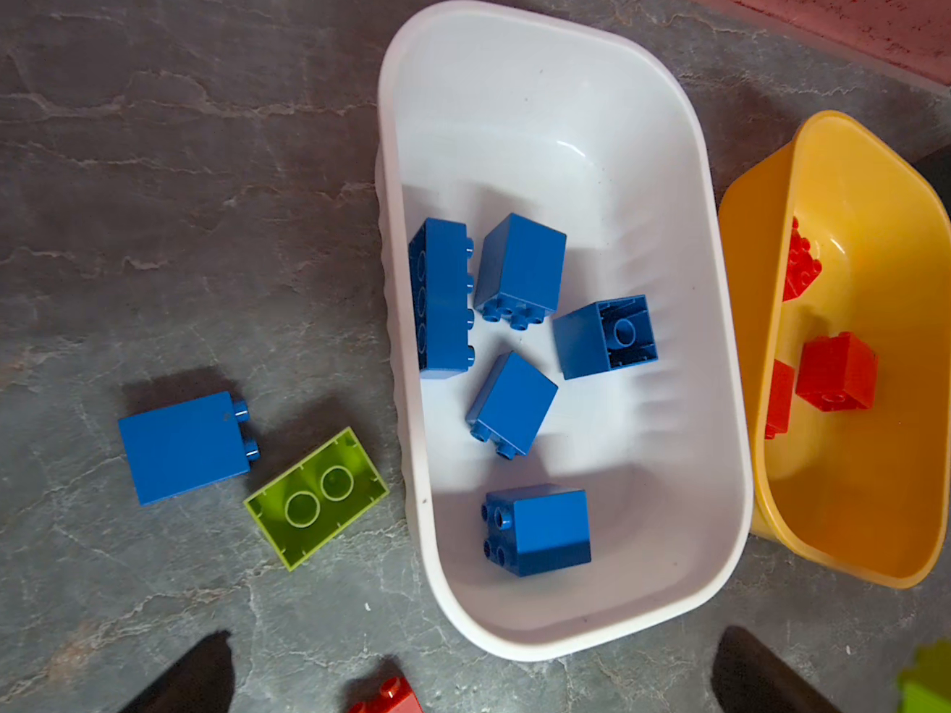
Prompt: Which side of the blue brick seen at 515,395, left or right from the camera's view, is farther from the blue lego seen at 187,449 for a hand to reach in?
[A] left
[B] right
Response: B

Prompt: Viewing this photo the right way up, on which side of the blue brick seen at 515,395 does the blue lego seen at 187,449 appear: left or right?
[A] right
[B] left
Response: B

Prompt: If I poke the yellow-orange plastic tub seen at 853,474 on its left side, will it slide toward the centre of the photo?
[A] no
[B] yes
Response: A

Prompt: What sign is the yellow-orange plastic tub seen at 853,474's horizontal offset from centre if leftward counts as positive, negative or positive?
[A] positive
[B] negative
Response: B

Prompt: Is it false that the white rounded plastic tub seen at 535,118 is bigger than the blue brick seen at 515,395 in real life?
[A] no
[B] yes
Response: A

